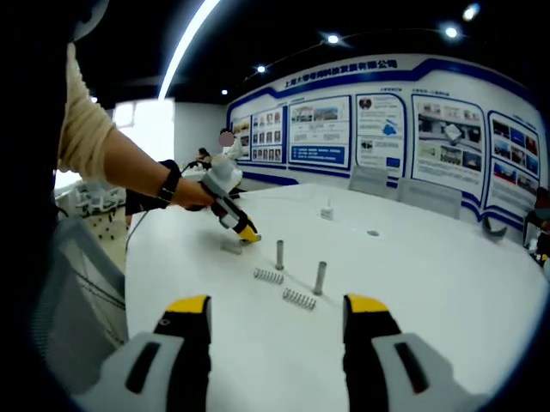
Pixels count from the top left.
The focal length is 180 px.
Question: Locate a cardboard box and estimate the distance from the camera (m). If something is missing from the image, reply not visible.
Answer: not visible

